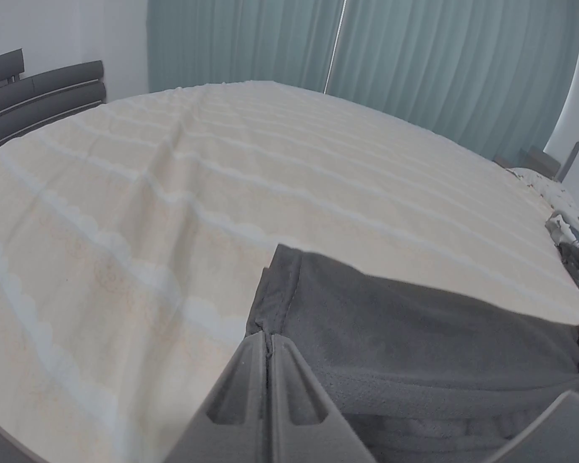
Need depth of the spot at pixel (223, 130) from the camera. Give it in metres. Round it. 0.33 metres
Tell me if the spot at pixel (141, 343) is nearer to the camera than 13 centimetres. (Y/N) Y
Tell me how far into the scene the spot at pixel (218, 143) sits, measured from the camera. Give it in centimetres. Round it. 28 centimetres
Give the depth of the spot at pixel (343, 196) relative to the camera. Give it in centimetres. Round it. 24 centimetres
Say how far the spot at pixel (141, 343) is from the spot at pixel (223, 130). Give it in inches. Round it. 13 inches
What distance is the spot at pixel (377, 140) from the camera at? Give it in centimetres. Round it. 49 centimetres
